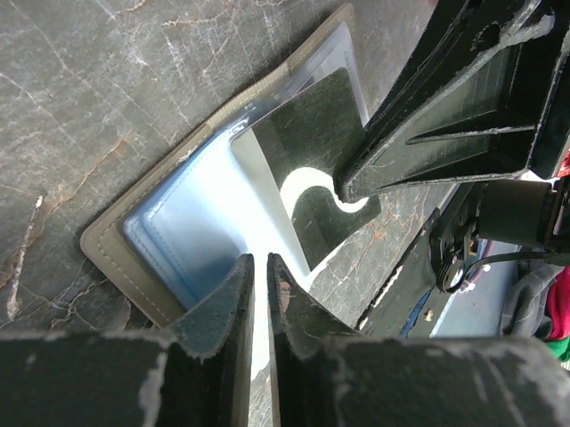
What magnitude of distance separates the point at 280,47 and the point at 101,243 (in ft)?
0.343

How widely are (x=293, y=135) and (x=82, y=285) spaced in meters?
0.092

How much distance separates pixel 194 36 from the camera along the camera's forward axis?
12.6 centimetres

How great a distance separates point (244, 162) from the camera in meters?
0.145

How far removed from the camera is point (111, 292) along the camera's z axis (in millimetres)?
117

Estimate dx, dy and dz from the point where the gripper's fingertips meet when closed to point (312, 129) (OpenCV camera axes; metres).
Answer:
(0.021, -0.053, 0.010)

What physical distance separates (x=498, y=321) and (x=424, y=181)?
1.929 ft

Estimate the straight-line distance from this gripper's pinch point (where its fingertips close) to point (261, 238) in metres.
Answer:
0.013

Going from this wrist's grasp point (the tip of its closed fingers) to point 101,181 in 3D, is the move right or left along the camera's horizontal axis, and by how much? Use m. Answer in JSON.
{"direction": "left", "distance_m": 0.044}

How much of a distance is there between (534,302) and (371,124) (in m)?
0.631

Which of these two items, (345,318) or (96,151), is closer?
(96,151)

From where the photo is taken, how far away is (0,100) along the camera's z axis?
87 mm

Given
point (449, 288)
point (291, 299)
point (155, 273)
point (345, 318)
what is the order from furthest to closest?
point (449, 288) → point (345, 318) → point (155, 273) → point (291, 299)

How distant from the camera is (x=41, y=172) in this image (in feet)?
0.316

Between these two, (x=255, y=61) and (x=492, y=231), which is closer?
(x=255, y=61)

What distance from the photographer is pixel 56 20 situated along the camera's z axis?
0.094 m

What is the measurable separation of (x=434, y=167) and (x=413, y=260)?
15.2 cm

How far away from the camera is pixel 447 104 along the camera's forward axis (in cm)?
15.7

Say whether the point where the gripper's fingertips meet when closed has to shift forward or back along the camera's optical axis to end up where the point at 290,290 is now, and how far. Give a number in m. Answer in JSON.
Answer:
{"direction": "back", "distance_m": 0.045}

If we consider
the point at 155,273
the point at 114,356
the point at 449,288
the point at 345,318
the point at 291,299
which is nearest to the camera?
the point at 114,356

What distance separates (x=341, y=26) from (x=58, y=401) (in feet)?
0.629

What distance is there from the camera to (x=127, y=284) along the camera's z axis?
0.119m

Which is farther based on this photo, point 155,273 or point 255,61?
point 255,61

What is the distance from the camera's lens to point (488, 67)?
0.150 metres

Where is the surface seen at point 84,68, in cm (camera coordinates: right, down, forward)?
(-5.4, -3.9, 10.1)

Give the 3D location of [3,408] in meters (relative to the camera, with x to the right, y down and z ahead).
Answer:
(-0.022, 0.015, 0.028)

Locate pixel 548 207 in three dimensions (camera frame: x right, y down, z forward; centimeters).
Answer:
(22.7, -0.5, 34.3)
